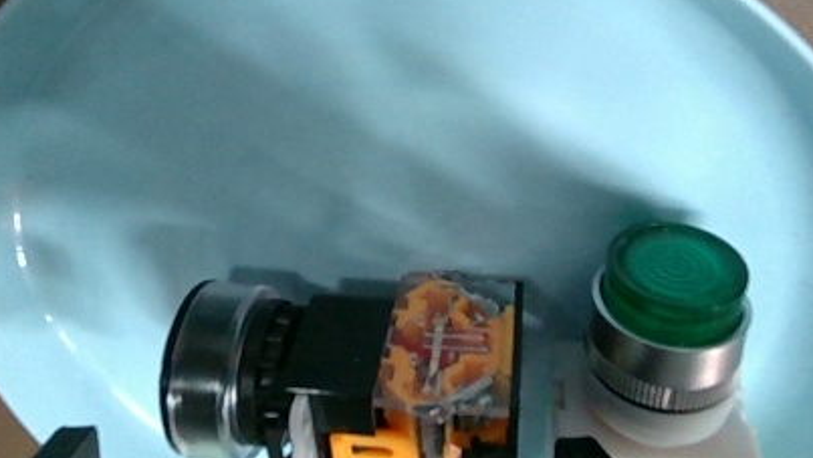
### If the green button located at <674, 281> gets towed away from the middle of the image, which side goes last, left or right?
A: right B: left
B: left

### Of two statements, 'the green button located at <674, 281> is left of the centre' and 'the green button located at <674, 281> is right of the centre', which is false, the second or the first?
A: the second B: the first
B: the first

